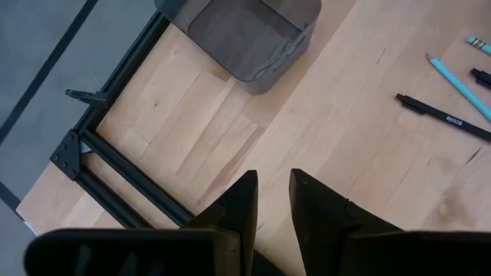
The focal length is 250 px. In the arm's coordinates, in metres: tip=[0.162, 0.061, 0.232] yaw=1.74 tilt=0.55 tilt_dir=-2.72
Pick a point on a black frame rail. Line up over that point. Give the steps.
Black frame rail: at (123, 165)
Spot straight below the gripper: (281, 185)
Error right in the image ~ -0.238 m
Error up in the image ~ 0.030 m
Image right, in the arm's axes = (cos(yaw), sin(yaw)) = (cos(1.74), sin(1.74)) = (-0.168, 0.986)
Image up, in the arm's axes = (-sin(yaw), cos(yaw)) = (-0.986, -0.168)
Move = error right * image right + error up * image up = -0.238 * (-0.168, 0.986) + 0.030 * (-0.986, -0.168) = (0.010, -0.240) m
Target = tip + move = (0.162, 0.061) + (0.010, -0.240) = (0.172, -0.179) m
Length of the move = sqrt(0.010**2 + (-0.240)**2) = 0.240 m
Lined up already (within 0.02 m)? 0.240 >= 0.02, so no
